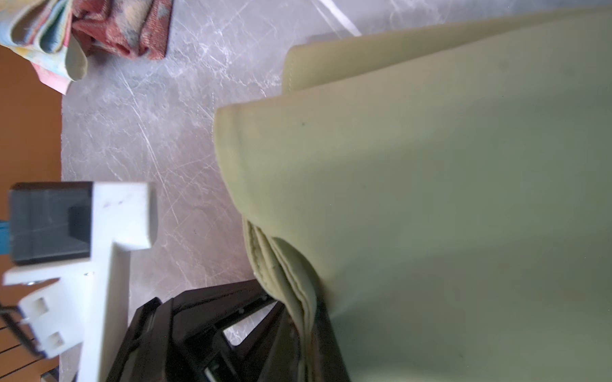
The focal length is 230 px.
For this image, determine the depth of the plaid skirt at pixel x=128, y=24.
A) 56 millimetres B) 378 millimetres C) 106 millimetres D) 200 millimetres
D
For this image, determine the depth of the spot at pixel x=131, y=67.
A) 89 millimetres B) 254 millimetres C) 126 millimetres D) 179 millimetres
B
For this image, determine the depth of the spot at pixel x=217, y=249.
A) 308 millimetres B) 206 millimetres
B
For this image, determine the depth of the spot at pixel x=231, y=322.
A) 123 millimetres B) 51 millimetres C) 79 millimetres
A
